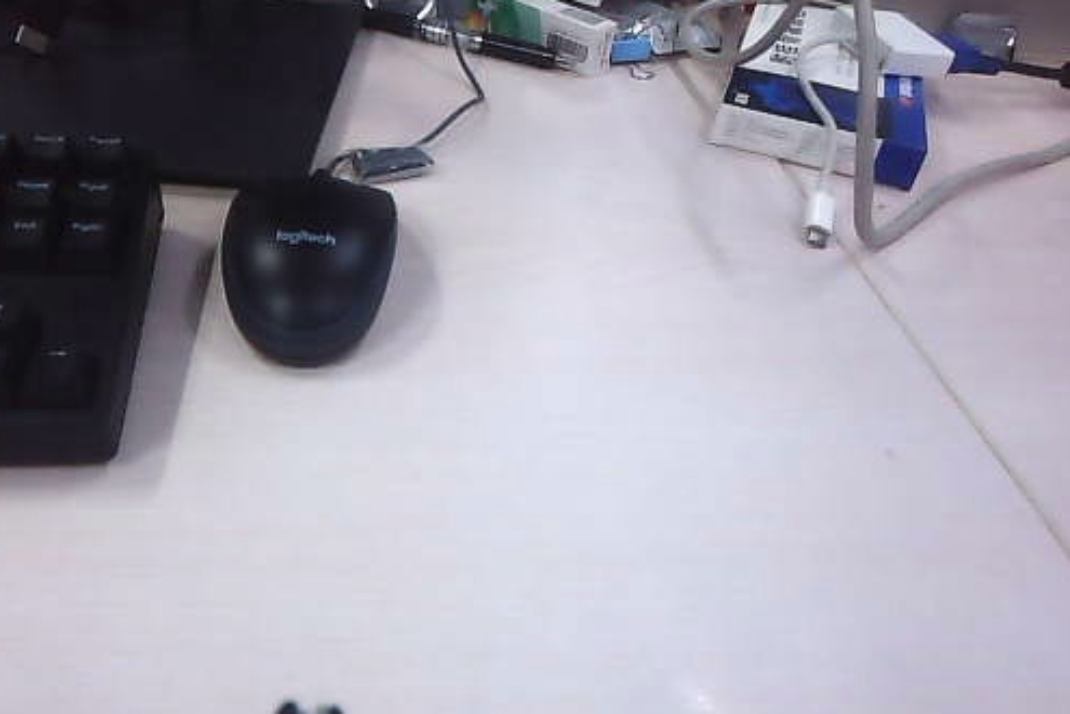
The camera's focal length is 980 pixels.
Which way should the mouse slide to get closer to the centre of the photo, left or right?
right
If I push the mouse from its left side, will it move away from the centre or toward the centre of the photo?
toward the centre
